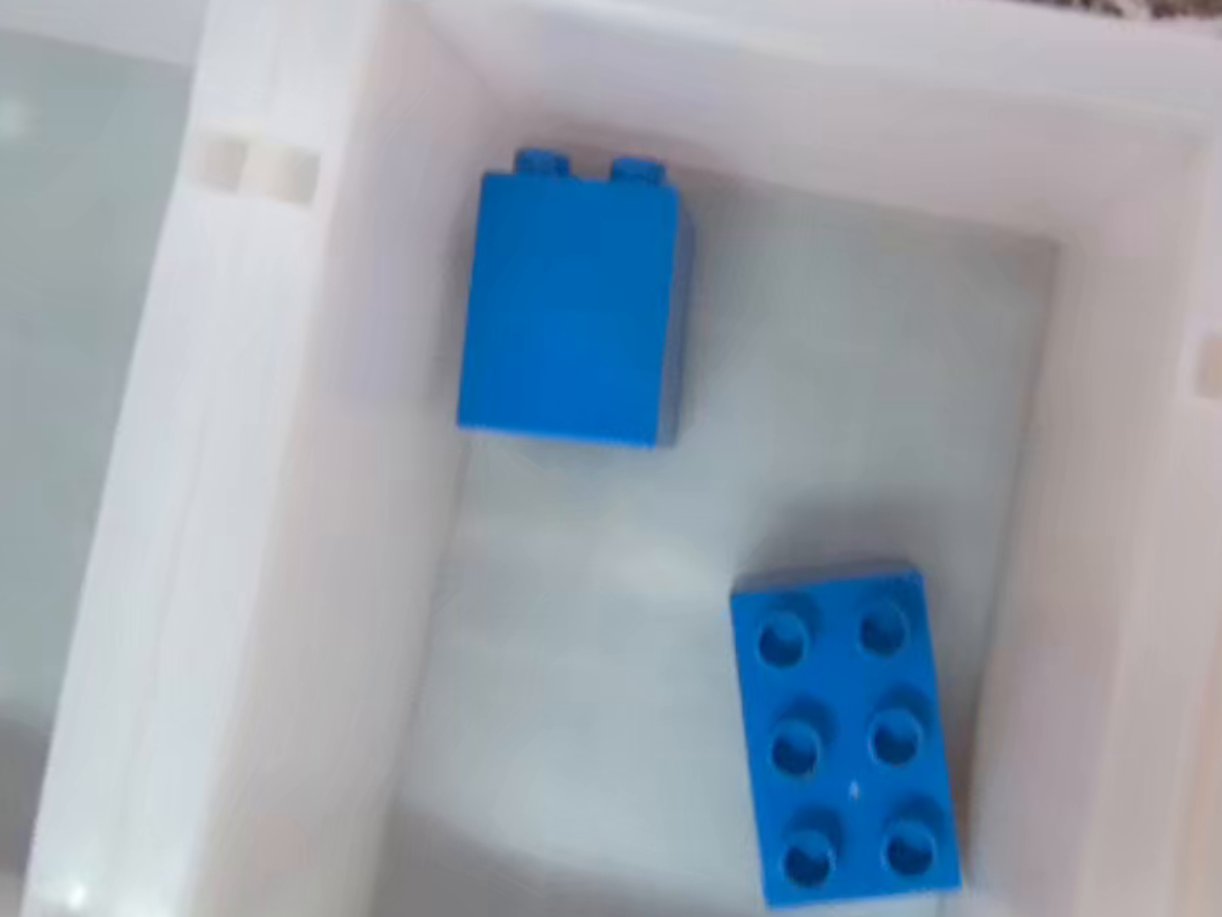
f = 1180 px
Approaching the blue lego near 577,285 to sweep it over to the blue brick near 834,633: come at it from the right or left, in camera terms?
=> left
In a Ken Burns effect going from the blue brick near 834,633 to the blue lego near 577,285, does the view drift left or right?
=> left
